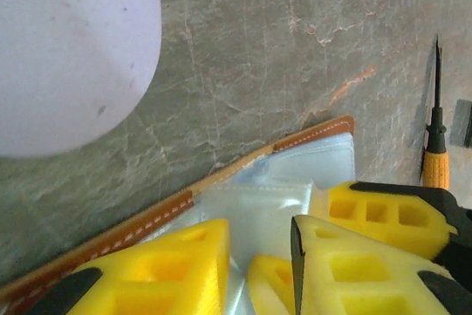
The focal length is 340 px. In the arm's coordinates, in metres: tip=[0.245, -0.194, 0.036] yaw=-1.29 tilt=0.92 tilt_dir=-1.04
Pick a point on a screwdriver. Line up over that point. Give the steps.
Screwdriver: at (436, 158)
Spot straight below the gripper: (199, 205)
Gap right in the image ~ 0.264 m
Gap up in the image ~ -0.070 m (measured parallel to the ground, though from here the point appears above the landing spot)
Image right, in the arm's axes = (cos(yaw), sin(yaw)) = (cos(-1.29), sin(-1.29)) = (0.277, -0.961)
Image up, in the arm's axes = (-sin(yaw), cos(yaw)) = (0.961, 0.277)
Move = gap right * image right + gap up * image up = 0.264 * (0.277, -0.961) + (-0.070) * (0.961, 0.277) = (0.006, -0.273) m
Goal = tip + move = (0.245, -0.194) + (0.006, -0.273) = (0.251, -0.467) m
Distance to move = sqrt(0.006**2 + (-0.273)**2) = 0.273 m
Lined up before the move (within 0.02 m)? 0.273 >= 0.02, so no
